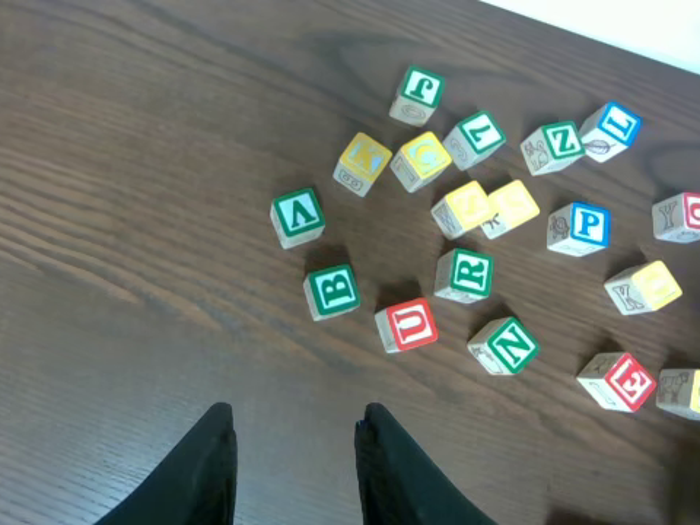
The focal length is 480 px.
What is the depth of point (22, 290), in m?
0.330
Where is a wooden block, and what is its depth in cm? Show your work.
Position in the image: (693, 393)
Opposite edges: (692, 419), (697, 369)
Size in pixels = √((697 − 692)² + (419 − 369)²) = 50 px
Real size ≈ 3.7 cm
Depth = focal length × real size / size in pixels = 480 × 3.7 / 50 = 35.5 cm
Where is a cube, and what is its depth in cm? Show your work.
Position in the image: (616, 379)
Opposite edges: (597, 402), (637, 361)
Size in pixels = √((637 − 597)² + (402 − 361)²) = 57 px
Real size ≈ 4.0 cm
Depth = focal length × real size / size in pixels = 480 × 4.0 / 57 = 33.7 cm
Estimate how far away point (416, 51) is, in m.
0.406
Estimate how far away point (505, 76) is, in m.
0.409
